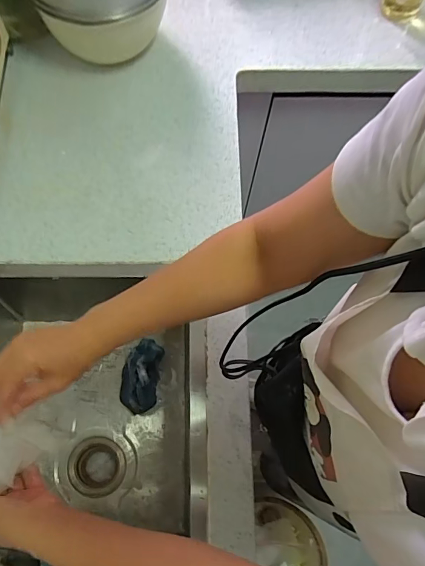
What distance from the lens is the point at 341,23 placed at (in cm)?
93.9

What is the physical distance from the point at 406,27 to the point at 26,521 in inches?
43.78

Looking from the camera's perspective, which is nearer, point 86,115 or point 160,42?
point 86,115

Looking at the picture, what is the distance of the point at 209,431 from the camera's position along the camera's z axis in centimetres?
55.2

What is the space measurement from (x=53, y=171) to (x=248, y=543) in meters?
0.683

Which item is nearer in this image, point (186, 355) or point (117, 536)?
point (117, 536)

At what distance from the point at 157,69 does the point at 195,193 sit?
29.3cm

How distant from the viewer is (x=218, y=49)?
90.0cm

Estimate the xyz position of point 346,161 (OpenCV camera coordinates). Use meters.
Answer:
(0.090, -0.077, 0.306)

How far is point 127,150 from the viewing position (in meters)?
0.777

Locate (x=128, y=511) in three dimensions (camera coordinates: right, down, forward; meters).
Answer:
(-0.157, 0.426, 0.648)

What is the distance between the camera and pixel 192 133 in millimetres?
789

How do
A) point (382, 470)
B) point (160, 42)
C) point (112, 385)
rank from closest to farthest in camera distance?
point (382, 470) < point (112, 385) < point (160, 42)

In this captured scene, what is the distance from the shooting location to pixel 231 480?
1.711ft

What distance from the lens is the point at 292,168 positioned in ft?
3.802

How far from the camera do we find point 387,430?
0.256 metres

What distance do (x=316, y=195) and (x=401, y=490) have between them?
23.1 centimetres

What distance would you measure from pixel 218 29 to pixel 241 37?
0.049 m

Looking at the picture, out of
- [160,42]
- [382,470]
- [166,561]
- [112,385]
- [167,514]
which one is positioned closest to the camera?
[382,470]

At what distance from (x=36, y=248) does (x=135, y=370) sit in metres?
0.268

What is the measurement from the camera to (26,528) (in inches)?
12.38

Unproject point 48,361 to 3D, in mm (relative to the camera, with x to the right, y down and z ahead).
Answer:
(-160, 79, 362)

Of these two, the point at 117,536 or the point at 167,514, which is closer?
the point at 117,536
